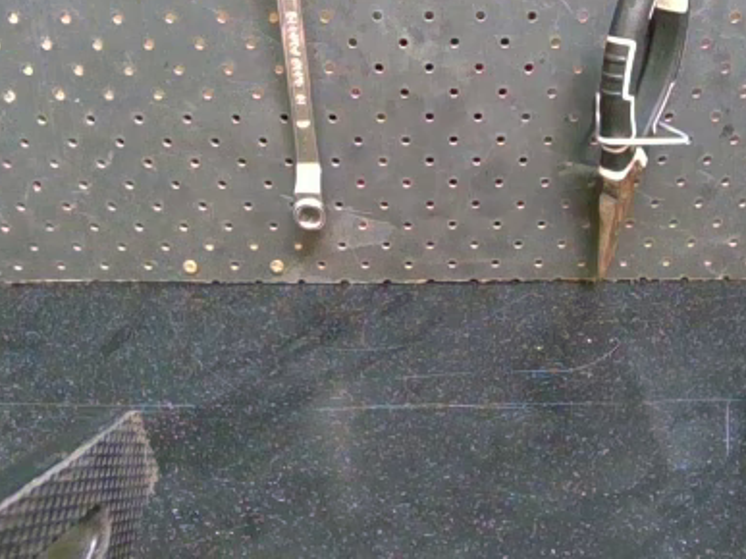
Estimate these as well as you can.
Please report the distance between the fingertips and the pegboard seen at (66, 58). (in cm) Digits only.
31.6

